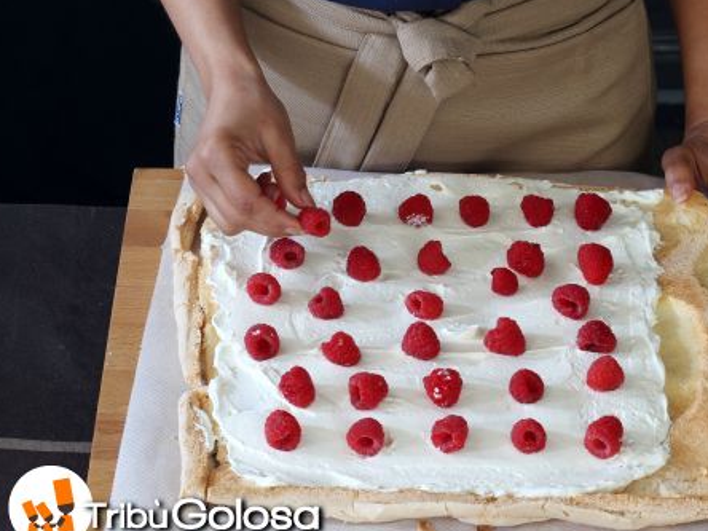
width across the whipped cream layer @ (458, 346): 0.28 m
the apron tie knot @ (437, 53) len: 0.07 m
